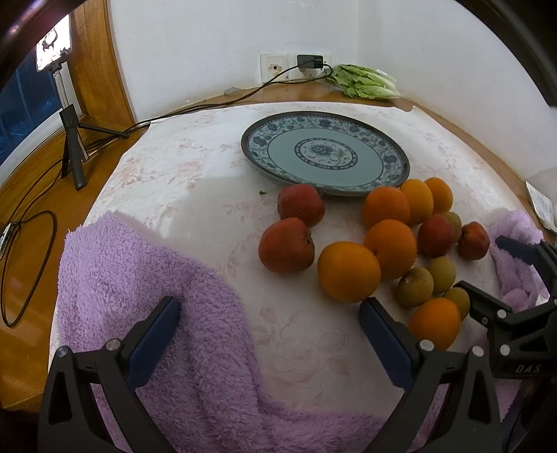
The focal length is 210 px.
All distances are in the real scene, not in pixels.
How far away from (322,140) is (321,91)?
31.8cm

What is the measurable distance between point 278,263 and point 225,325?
4.2cm

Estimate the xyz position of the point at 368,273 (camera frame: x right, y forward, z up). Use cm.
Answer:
(4.8, 9.5, -1.7)

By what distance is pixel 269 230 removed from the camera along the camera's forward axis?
0.383ft

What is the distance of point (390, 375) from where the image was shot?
0.064 metres

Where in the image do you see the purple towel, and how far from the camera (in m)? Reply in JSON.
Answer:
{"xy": [156, 296], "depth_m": 0.102}

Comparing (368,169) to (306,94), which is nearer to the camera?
(368,169)

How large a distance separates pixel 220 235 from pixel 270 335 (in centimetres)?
7.7

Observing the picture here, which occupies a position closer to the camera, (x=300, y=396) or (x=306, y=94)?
(x=300, y=396)

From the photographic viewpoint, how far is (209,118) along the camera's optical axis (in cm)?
31.1

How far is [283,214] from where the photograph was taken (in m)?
0.132

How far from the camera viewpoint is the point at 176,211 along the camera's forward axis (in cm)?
16.5

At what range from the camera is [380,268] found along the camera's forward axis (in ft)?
0.349

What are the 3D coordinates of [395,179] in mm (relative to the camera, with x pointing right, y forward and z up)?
(116, 165, 54)

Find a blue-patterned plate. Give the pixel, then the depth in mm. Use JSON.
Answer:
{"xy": [264, 130], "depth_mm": 227}

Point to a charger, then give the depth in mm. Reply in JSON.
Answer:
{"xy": [309, 61], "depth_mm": 395}

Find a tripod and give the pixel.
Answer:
[70,128]

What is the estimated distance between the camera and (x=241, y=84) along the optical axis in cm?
43.4

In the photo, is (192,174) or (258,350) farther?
(192,174)

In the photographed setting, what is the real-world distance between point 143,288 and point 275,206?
0.111 m

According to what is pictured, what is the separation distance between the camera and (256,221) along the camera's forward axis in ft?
0.508
